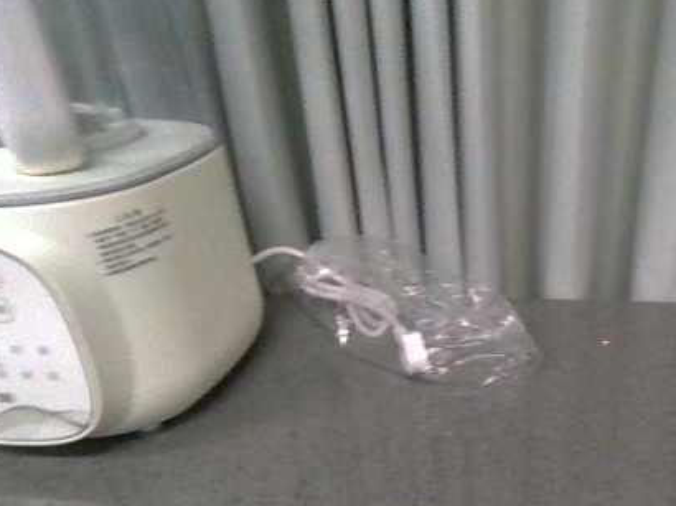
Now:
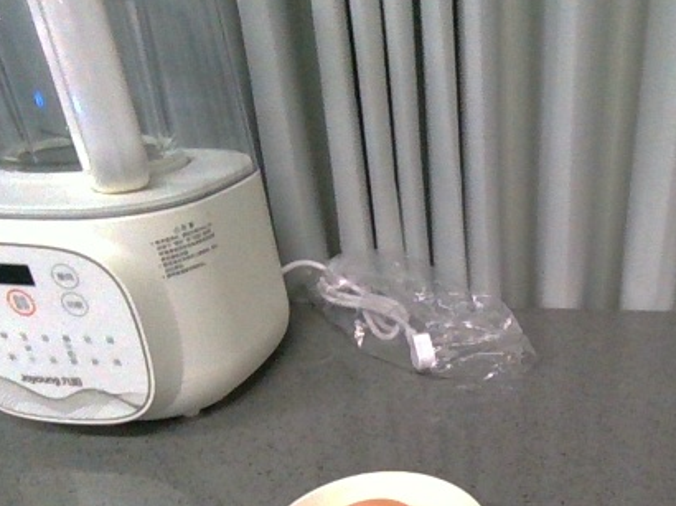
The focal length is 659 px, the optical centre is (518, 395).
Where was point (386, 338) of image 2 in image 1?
[373, 336]
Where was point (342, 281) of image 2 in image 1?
[322, 270]
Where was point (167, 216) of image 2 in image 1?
[107, 202]
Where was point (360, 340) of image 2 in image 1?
[343, 338]
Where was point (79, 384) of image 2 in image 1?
[10, 401]
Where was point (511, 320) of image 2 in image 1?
[513, 316]
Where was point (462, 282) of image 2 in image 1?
[457, 271]
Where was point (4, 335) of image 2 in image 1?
out of view
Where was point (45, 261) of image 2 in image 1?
out of view
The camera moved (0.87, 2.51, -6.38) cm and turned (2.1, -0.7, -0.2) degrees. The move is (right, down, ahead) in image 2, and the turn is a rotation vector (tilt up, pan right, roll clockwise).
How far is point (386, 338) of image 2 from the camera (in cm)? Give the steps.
Match in image 1: (373, 336)
Lens distortion: small
Corrected for the turn = (373, 336) rotated by (-2.1, 0.7, 0.2) degrees = (382, 360)
Shift in y = 360 - 338 = 22 px
Pixels from centre = 360 - 395 = -35 px
Depth = (focal length * move down - pixels from centre * move ahead) / shift = (659 * 2.51 - (-35) * (-6.38)) / 22 = (1654.09 - 223.3) / 22 = 1430.79 / 22 = 65.0 cm
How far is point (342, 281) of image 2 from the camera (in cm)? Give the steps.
Match in image 1: (322, 270)
Lens distortion: small
Corrected for the turn = (322, 270) rotated by (-2.1, 0.7, 0.2) degrees = (332, 295)
Shift in y = 295 - 281 = 14 px
Pixels from centre = 295 - 395 = -100 px
Depth = (focal length * move down - pixels from centre * move ahead) / shift = (659 * 2.51 - (-100) * (-6.38)) / 14 = (1654.09 - 638) / 14 = 1016.09 / 14 = 72.6 cm
